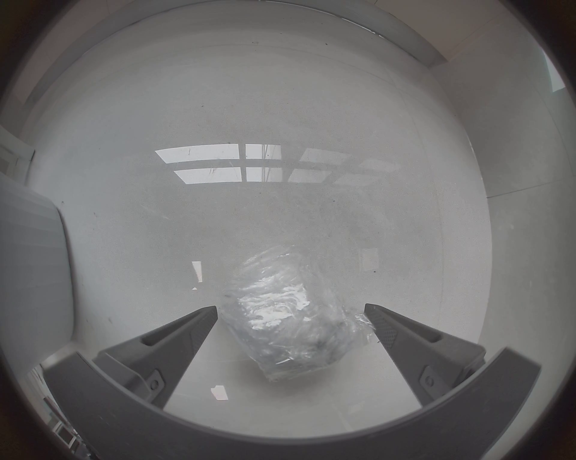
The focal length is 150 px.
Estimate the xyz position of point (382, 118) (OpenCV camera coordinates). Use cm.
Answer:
(13.9, -16.6, 17.5)

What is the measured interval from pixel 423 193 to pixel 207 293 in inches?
10.94

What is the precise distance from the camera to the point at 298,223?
0.13m

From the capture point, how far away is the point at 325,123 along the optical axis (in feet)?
0.49

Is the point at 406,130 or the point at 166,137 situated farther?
the point at 406,130

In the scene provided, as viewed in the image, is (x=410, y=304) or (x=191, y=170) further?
(x=410, y=304)

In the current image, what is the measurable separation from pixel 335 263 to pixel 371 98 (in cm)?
25.6

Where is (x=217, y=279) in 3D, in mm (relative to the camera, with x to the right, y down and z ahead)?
(-53, 36, 107)

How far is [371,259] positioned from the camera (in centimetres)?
13.6

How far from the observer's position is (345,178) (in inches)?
5.65

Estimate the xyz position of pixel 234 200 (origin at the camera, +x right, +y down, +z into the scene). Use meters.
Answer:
(-0.043, -0.024, 0.119)

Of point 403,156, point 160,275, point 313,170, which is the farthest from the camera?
point 403,156

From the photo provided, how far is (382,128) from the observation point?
170 millimetres

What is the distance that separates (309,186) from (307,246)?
0.175 ft

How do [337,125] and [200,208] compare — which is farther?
[337,125]

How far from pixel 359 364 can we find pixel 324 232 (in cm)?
13.7

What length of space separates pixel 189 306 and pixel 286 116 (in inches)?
7.69

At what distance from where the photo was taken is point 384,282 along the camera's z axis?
0.14 metres

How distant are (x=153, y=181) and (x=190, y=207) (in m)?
0.05

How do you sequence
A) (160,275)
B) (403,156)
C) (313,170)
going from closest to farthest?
1. (160,275)
2. (313,170)
3. (403,156)

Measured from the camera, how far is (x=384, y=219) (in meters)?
0.15

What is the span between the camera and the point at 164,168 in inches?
4.32

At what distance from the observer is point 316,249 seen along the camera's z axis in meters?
0.13
